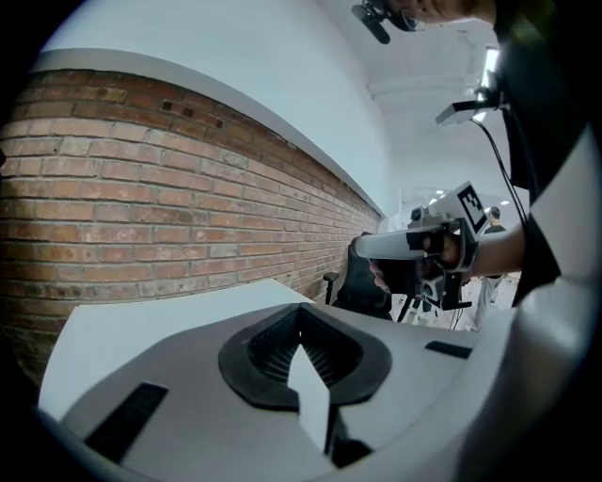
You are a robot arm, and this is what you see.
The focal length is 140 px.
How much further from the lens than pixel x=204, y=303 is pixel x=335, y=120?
Looks like 280 millimeters.
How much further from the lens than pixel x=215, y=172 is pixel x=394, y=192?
Looks like 2233 millimeters.
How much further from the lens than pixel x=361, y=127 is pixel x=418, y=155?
Looks like 1185 millimeters.
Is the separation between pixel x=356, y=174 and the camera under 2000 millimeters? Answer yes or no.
Yes
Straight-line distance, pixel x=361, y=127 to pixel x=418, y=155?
They're about 2367 millimeters apart.
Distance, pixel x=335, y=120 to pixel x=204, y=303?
My estimate is 1078 millimeters.
